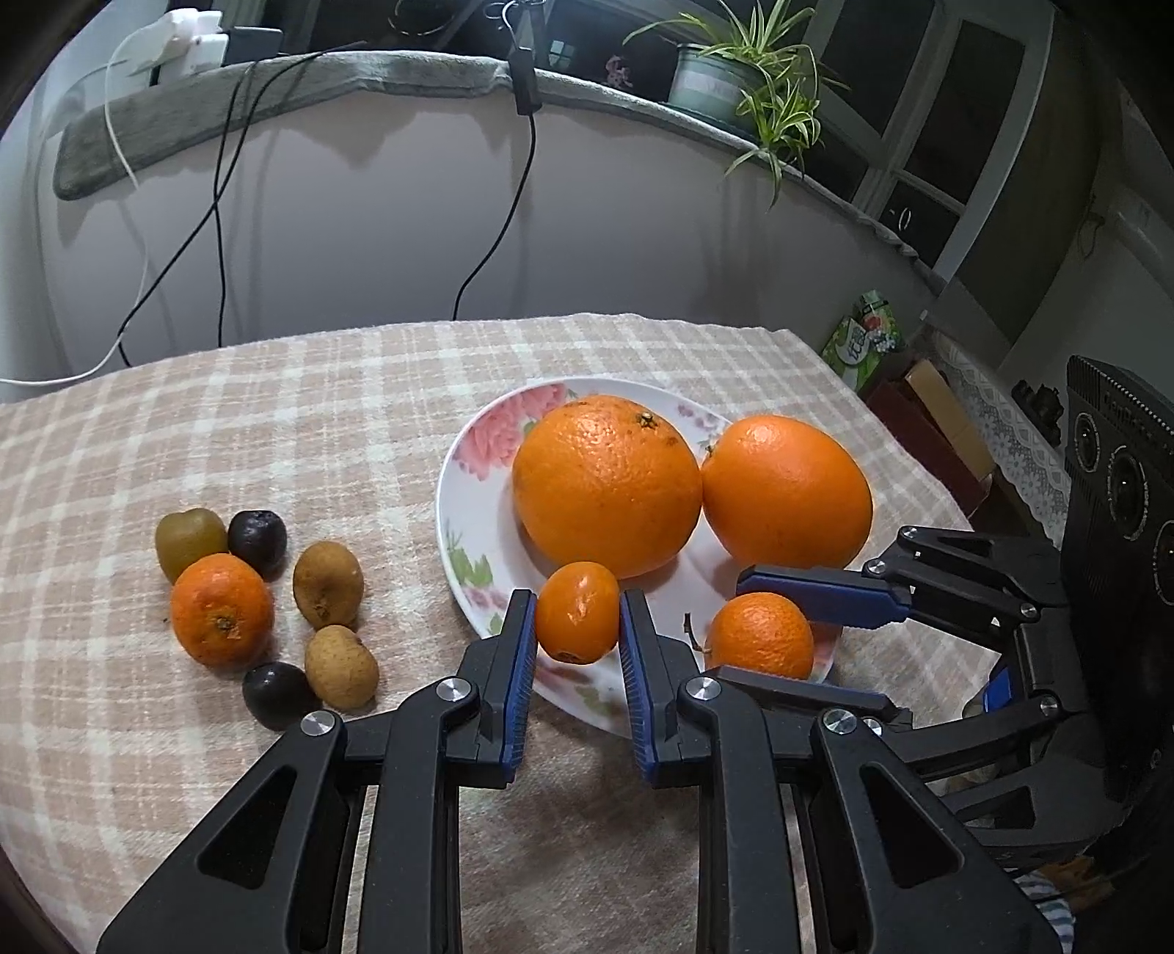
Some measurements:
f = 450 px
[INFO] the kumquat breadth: 2.1 centimeters
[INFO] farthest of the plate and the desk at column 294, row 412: the desk
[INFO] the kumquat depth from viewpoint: 10.9 centimeters
